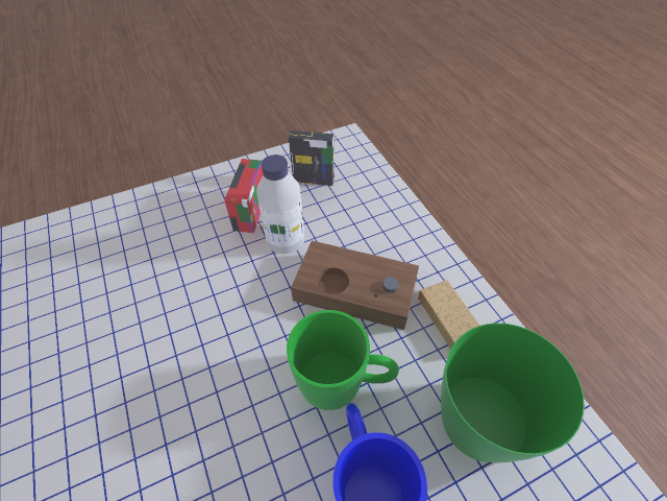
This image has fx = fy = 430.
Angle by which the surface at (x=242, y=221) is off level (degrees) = 90
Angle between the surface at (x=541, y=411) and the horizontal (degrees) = 79
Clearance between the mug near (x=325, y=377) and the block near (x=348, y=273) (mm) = 46
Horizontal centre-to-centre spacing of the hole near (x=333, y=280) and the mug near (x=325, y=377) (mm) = 111
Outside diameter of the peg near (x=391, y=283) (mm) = 18
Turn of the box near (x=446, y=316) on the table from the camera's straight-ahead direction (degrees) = 23
